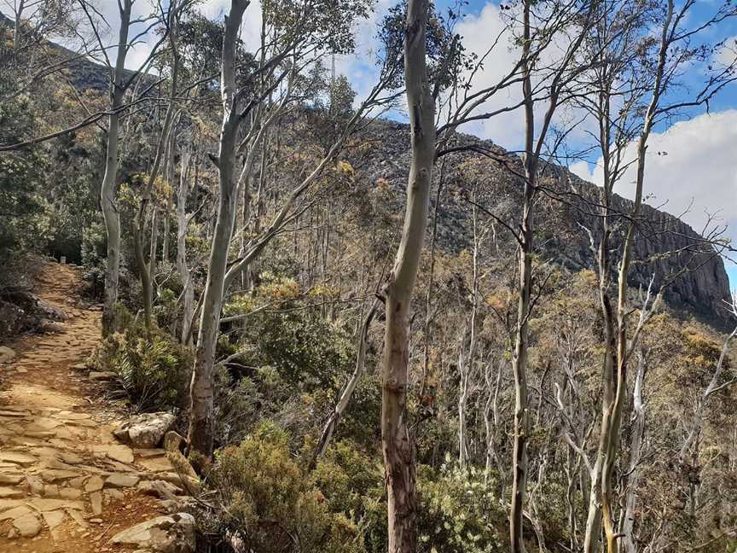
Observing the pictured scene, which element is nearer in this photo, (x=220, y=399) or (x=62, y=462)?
(x=62, y=462)

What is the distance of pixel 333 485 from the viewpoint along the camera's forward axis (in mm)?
5418

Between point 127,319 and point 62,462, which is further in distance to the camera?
point 127,319

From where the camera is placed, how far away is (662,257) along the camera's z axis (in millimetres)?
4781

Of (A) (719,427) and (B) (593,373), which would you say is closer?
(B) (593,373)

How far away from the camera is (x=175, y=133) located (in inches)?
434

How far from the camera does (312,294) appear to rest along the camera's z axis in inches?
305

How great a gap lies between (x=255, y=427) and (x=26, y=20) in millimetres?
12416

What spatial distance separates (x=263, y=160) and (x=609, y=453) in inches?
410

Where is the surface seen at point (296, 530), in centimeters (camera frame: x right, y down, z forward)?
(-58, 205, 352)

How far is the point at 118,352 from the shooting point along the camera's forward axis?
5.72m

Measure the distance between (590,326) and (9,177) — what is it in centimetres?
1327

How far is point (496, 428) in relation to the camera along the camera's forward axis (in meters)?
11.6

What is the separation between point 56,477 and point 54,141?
64.5 feet

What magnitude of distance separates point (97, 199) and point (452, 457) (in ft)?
45.5

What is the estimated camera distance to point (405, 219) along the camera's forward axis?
9.01 ft

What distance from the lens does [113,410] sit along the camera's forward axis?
4938mm

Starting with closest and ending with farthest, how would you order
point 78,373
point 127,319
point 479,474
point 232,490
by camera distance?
point 232,490 → point 78,373 → point 127,319 → point 479,474

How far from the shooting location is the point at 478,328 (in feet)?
46.0

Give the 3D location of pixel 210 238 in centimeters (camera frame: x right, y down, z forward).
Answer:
(-383, -92, 1052)

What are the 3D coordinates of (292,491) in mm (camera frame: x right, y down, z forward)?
(-650, 1828, 3707)

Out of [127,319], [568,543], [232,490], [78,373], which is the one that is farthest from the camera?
[568,543]

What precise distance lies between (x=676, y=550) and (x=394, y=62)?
35.4 ft
